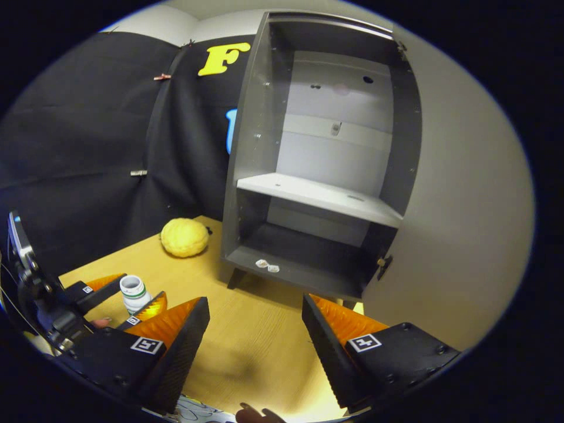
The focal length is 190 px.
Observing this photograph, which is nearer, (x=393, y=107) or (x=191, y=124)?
(x=393, y=107)

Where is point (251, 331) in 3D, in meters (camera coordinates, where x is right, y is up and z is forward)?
(-0.050, -0.270, 0.300)

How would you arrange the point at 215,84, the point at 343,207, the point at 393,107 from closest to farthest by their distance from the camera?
1. the point at 343,207
2. the point at 393,107
3. the point at 215,84

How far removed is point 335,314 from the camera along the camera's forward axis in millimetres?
111

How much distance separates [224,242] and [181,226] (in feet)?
0.641

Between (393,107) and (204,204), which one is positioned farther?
(204,204)

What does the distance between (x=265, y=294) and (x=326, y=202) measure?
286 millimetres

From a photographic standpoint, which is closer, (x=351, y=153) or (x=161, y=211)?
(x=351, y=153)

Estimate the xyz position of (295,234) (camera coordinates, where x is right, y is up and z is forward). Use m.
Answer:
(0.040, -0.077, 0.544)

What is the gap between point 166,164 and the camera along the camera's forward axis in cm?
72.0

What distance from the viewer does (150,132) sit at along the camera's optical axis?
2.161 feet

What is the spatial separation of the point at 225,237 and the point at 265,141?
0.856ft

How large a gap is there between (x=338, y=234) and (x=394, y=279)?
0.322 m

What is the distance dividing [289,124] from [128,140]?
27.55 inches

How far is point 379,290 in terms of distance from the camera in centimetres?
25.6

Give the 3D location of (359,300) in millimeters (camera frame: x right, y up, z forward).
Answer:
(161, -194, 310)

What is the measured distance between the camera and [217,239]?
2.000 feet

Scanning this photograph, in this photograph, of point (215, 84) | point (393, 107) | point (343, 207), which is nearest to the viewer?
point (343, 207)

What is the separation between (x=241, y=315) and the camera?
1.098 feet

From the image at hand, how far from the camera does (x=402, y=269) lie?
0.713 ft

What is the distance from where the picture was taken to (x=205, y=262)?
18.92 inches

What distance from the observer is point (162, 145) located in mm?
701

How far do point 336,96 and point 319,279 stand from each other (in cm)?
56.2
